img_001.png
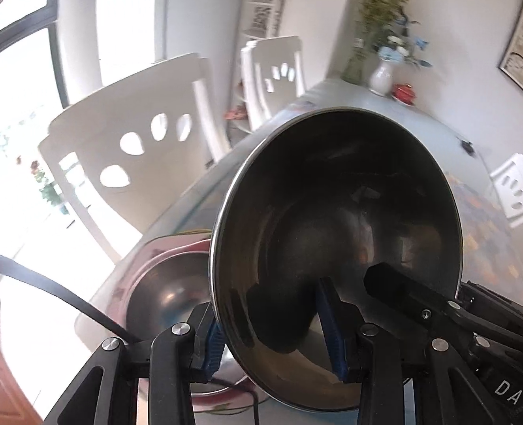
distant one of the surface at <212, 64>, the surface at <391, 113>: The surface at <212, 64>.
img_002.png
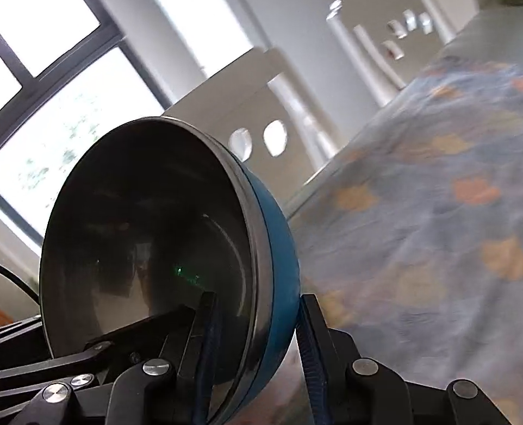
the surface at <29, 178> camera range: 132.9 centimetres.
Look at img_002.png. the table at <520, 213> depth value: 25.0 centimetres.
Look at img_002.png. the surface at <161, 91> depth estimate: 152.5 centimetres.
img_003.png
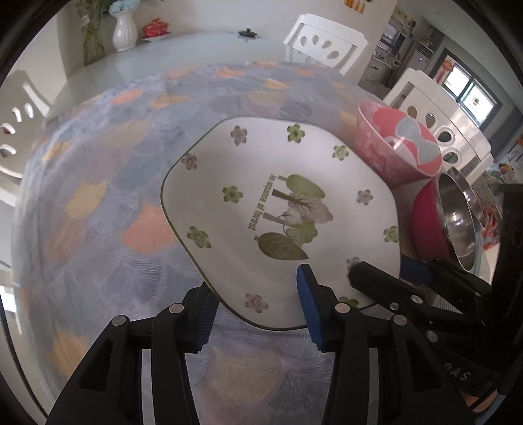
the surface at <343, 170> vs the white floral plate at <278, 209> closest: The white floral plate at <278, 209>.
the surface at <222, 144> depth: 14.7 centimetres.
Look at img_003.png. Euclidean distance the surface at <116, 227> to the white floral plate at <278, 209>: 13.4 centimetres.
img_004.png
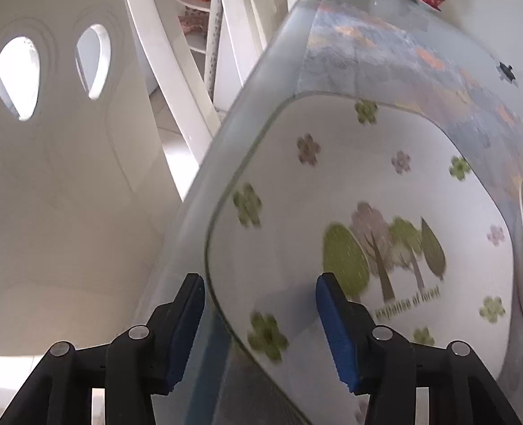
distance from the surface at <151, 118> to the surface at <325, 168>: 15.5 centimetres.
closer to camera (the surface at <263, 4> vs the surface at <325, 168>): The surface at <325, 168>.
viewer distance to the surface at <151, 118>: 21.9 centimetres.
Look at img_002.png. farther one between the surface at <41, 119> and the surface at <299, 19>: The surface at <41, 119>.
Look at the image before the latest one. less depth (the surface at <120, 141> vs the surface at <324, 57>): The surface at <120, 141>.
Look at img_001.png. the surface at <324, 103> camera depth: 65.7 centimetres.
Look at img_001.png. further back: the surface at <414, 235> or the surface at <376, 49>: The surface at <376, 49>.
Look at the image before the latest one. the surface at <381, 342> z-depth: 5.9 centimetres.
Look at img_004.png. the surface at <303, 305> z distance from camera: 12.2 centimetres.
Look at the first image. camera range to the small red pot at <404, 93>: 78.8 centimetres.
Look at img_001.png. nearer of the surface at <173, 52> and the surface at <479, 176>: The surface at <479, 176>.
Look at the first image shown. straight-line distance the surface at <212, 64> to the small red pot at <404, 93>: 88.8 centimetres.
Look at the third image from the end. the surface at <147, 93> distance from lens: 153.1 centimetres.
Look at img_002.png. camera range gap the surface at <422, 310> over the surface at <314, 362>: 16.4 centimetres.
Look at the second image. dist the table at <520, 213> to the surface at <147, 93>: 163.0 centimetres.
